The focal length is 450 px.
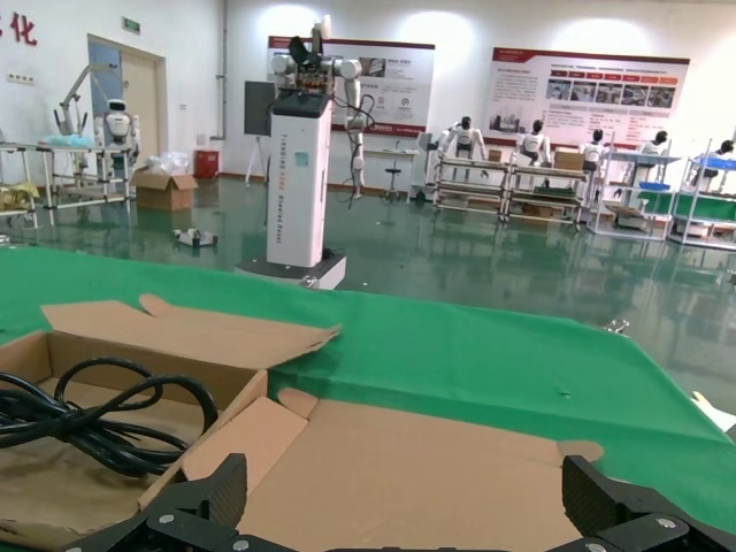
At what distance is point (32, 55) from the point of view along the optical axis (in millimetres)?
4759

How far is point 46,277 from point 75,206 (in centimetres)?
497.4

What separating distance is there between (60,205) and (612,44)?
690.1cm

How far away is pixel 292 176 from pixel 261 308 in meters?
1.970

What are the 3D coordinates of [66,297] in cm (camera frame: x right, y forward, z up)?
(-46.4, 68.0, -2.8)

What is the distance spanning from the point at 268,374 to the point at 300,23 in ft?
23.194

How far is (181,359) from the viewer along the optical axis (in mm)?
445

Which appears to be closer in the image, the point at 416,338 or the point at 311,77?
the point at 416,338

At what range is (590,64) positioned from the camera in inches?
230.83

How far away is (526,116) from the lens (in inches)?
243.38

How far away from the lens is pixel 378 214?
5.748m

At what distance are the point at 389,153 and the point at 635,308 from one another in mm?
4239

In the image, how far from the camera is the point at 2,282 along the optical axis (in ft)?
2.356

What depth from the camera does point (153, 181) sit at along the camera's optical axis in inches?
205.05

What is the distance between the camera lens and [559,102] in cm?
606.4

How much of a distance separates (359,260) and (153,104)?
168.84 inches

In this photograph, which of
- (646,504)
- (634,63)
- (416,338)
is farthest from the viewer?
(634,63)

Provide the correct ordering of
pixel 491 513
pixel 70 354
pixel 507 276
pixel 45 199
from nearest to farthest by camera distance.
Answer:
pixel 491 513
pixel 70 354
pixel 507 276
pixel 45 199

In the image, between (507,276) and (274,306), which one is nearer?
(274,306)

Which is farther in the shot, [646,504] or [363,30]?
[363,30]

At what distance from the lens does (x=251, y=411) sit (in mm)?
380

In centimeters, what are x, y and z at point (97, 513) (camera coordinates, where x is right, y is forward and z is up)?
(-19.0, 30.9, -16.3)

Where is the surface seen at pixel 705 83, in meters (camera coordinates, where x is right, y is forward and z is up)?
(4.247, 5.647, 2.478)
